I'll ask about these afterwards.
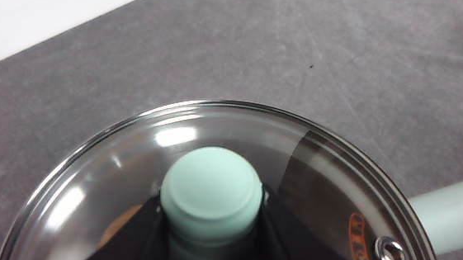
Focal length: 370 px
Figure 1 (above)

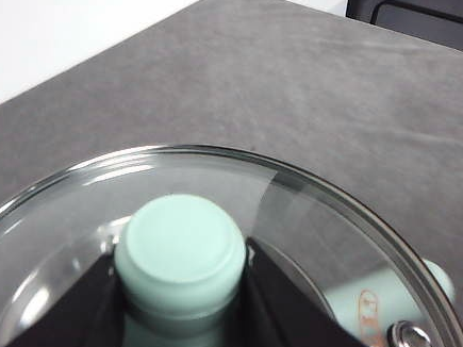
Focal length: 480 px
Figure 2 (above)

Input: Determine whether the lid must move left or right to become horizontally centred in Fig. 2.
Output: right
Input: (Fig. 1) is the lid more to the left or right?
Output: right
